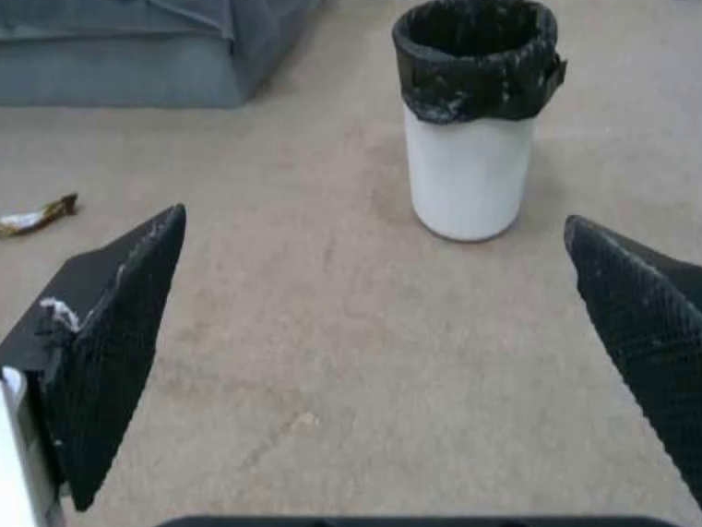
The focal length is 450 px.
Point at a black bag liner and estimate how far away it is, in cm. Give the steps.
Pixel: (446, 72)
Opposite edges: (398, 62), (557, 54)
Apparent span = √((557 − 398)² + (62 − 54)²) = 159 px
True span ≈ 22.4 cm
Distance = focal length × true span ÷ apparent span = 450 × 22.4 ÷ 159 = 63.4 cm
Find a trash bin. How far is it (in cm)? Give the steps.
Pixel: (483, 67)
Opposite edges: (405, 125), (542, 109)
Apparent span = √((542 − 405)² + (125 − 109)²) = 138 px
True span ≈ 20.6 cm
Distance = focal length × true span ÷ apparent span = 450 × 20.6 ÷ 138 = 67.2 cm
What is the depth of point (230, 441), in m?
0.58
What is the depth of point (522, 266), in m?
0.72
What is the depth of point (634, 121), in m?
0.94
